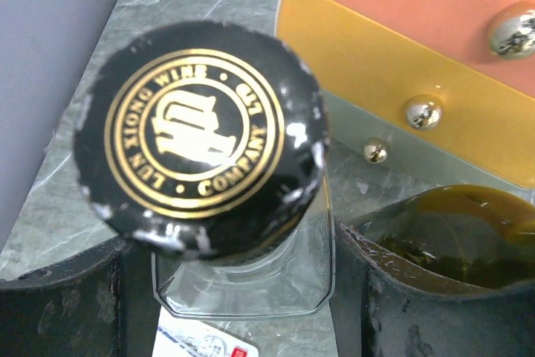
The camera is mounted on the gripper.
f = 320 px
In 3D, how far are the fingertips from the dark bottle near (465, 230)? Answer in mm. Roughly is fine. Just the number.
87
